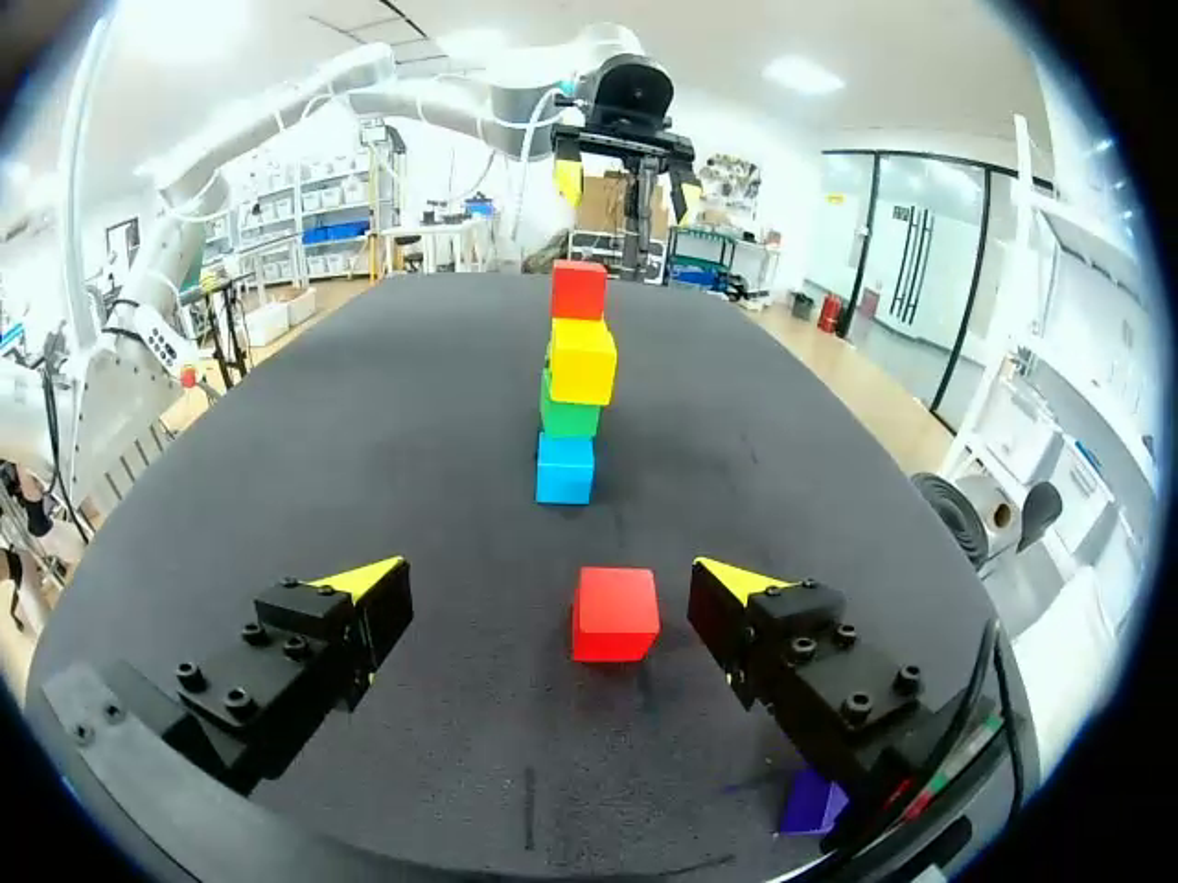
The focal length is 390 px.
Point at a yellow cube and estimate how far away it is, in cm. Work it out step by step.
Location: (582, 348)
Edges: (551, 362), (615, 362)
Apparent size = 615 - 551 = 64 px
Physical size: about 3.1 cm
Distance = focal length * physical size / apparent size = 390 * 3.1 / 64 = 18.9 cm
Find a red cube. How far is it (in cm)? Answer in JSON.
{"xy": [615, 606], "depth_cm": 13.4}
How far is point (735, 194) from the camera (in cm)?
368.8
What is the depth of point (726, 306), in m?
0.660
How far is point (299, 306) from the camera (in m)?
2.551
